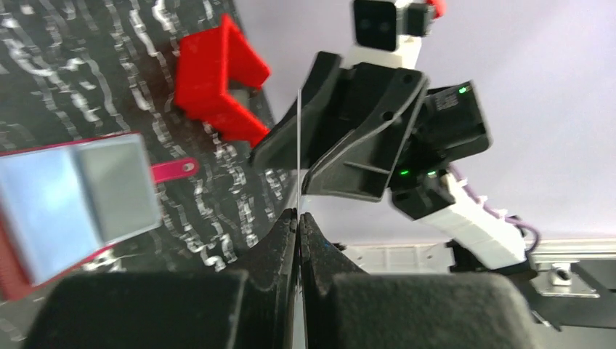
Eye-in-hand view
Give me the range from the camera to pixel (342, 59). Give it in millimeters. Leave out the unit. 257
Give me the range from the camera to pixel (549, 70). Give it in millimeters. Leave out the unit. 564
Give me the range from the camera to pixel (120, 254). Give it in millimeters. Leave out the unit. 313
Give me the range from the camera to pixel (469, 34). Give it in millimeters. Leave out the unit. 564
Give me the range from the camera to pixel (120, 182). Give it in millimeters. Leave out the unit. 299
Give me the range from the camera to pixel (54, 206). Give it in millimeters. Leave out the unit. 246
